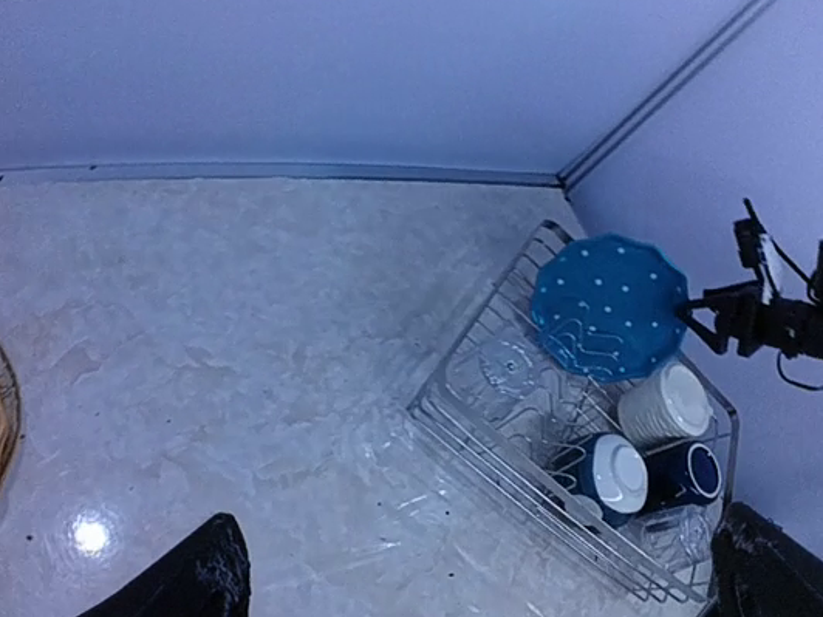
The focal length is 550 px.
To pick up the blue plate near <610, 296>, how wide is it across (cm)?
roughly 19.1 cm
Estimate the distance between the camera and the rack near <498, 405>. Use cm.
roughly 60.6 cm
